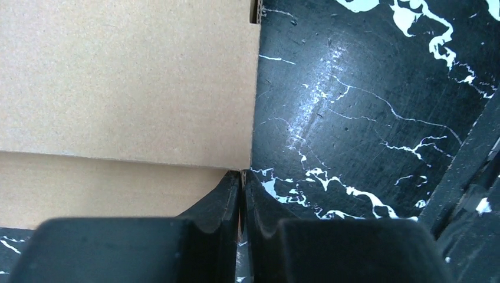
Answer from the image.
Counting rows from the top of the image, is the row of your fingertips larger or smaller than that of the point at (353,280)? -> smaller
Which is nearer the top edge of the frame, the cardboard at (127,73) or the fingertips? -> the cardboard at (127,73)
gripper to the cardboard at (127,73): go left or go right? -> left
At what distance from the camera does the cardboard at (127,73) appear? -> 10.8 centimetres
